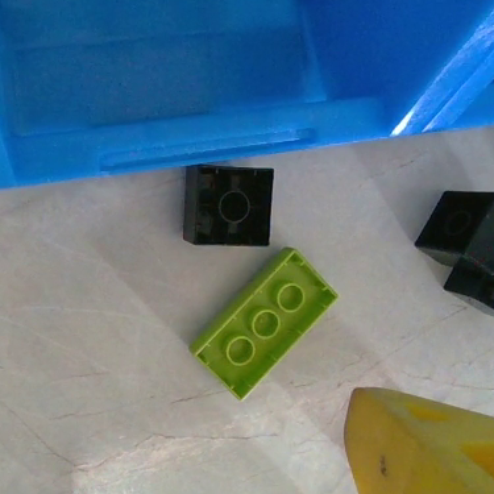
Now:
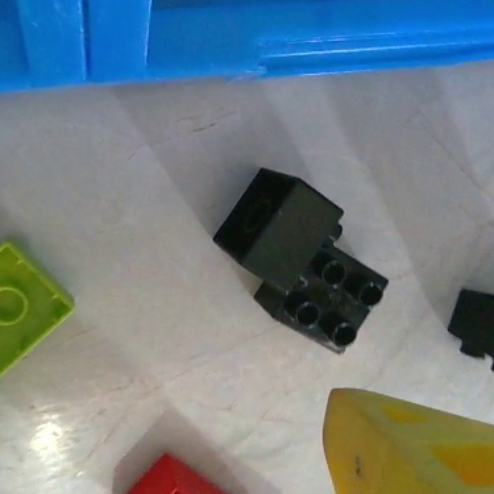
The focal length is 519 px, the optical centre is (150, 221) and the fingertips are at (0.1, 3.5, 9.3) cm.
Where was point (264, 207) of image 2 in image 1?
[463, 216]
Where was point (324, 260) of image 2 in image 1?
out of view
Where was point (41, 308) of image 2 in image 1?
[314, 298]
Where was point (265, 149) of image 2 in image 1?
[446, 177]
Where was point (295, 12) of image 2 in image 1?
out of view
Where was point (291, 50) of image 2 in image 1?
out of view
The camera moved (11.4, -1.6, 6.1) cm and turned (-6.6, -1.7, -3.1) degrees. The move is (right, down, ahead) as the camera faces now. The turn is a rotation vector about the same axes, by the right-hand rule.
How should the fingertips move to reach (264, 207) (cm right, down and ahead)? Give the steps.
Match in image 1: (463, 216)
Lens distortion: small
With the camera's turn undone = (463, 216) rotated by (6.6, 1.7, 3.1) degrees = (488, 173)
Shift in x = 488 - 264 = 224 px
Pixels from centre = 488 - 150 = 338 px
Depth = (focal length * move right - pixels from centre * move ahead) / shift = (519 * 11.4 - 338 * 6.1) / 224 = (5916.6 - 2061.8) / 224 = 3854.8 / 224 = 17.2 cm
Right of the camera = (x - centre x) * depth / focal length = (264 - 150) * 17.2 / 519 = 3.8 cm
Down from the camera = (y - centre y) * depth / focal length = (207 - 221) * 17.2 / 519 = -0.5 cm
From the fingertips = (right, down, depth) - fingertips = (3.8, -0.5, 17.2) - (0.1, 3.5, 9.3) = (3.7, -4.0, 7.9) cm
Would closing now pinch that exact spot? no
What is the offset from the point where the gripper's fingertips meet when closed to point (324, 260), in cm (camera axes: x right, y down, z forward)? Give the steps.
Match in image 1: out of view, so can't triangulate
Depth ~ 17.0 cm
Right of the camera = (x - centre x) * depth / focal length = (324 - 150) * 17.0 / 519 = 5.7 cm
Down from the camera = (y - centre y) * depth / focal length = (260 - 221) * 17.0 / 519 = 1.3 cm
From the fingertips = (right, down, depth) - fingertips = (5.7, 1.3, 17.0) - (0.1, 3.5, 9.3) = (5.6, -2.2, 7.7) cm
Would closing now pinch that exact spot? no
